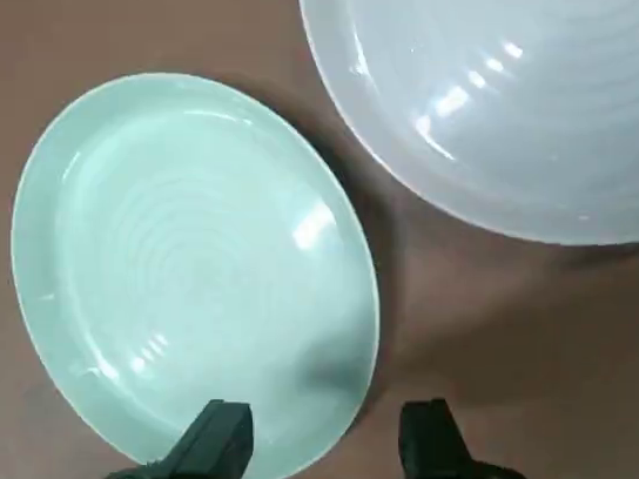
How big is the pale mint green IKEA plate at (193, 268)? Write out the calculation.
True size ≈ 18.4 cm
Edge pixels: (98, 87), (291, 473)
Size in the image = √((291 - 98)² + (473 - 87)²) = 432 px
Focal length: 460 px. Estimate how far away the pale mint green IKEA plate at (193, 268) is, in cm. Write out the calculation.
Distance from the camera = focal length × true size / size in the image = 460 × 18.4 / 432 = 19.6 cm
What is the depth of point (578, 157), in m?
0.155
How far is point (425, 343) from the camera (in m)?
0.188
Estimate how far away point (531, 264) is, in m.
0.169
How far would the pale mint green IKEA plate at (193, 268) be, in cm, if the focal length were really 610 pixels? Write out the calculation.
Distance from the camera = focal length × true size / size in the image = 610 × 18.4 / 432 = 26.0 cm
